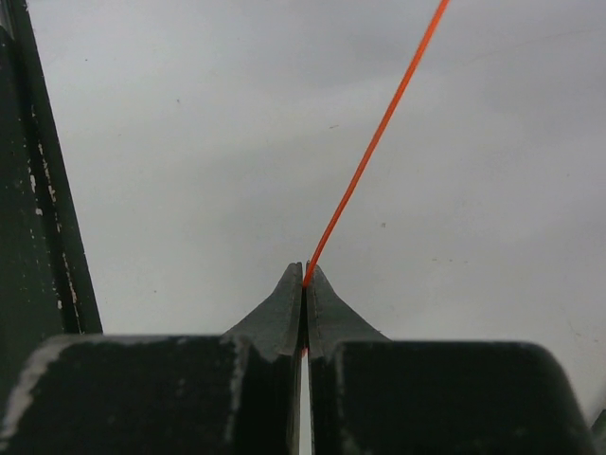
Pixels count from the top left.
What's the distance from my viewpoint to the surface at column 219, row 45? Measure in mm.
It's about 353 mm away.
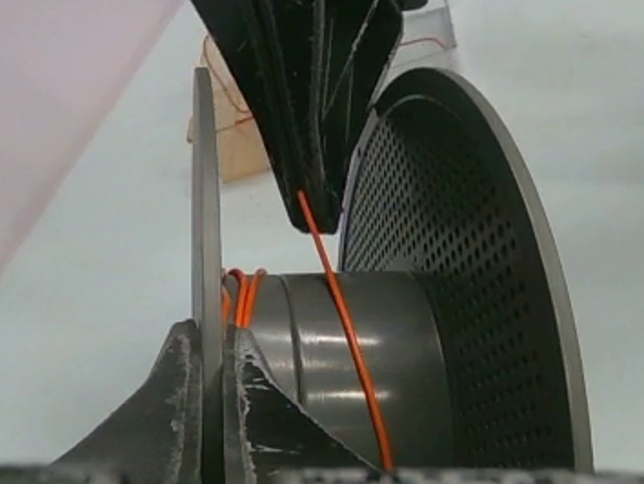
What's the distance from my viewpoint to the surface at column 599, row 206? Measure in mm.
It's about 513 mm away.
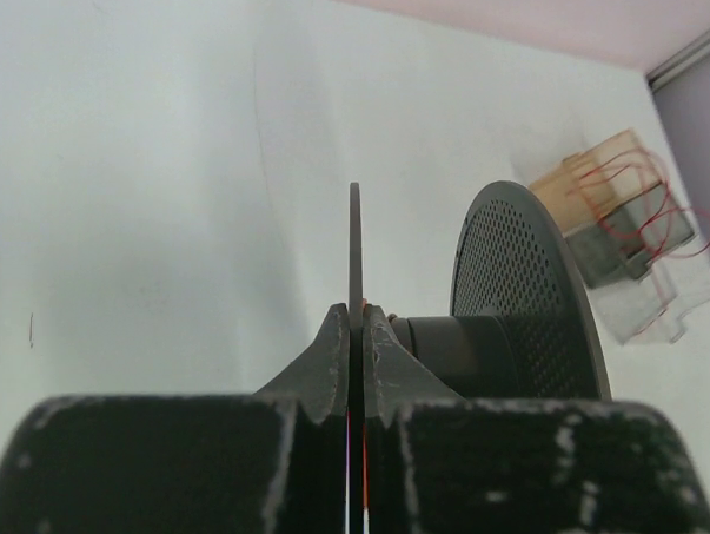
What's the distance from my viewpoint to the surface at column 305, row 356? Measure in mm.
It's about 103 mm away.
